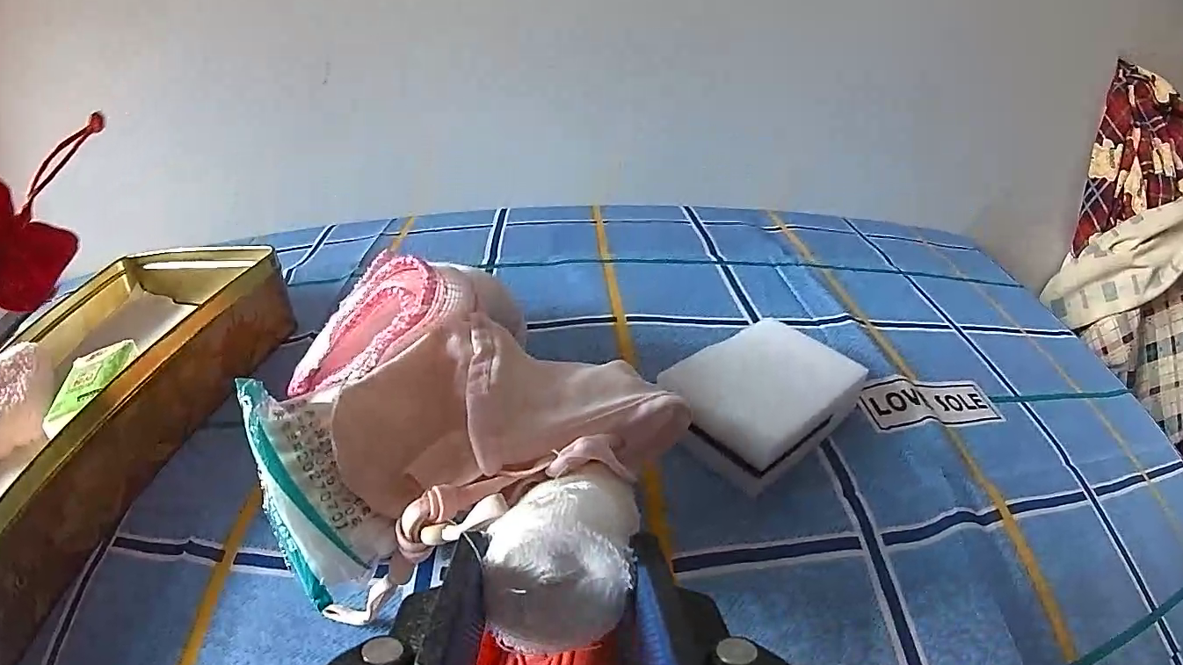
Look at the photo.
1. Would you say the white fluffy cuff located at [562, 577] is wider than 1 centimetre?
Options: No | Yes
Yes
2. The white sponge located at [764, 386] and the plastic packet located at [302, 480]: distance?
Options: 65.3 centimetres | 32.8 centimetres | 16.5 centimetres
16.5 centimetres
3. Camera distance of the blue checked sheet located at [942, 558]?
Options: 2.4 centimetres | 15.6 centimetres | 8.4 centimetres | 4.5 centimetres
15.6 centimetres
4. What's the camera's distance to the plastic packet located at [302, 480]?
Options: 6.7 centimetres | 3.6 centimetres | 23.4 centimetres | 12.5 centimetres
12.5 centimetres
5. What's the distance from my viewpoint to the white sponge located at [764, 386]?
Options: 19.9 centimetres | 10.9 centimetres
19.9 centimetres
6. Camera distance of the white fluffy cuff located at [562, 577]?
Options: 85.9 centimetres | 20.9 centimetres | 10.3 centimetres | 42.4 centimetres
10.3 centimetres
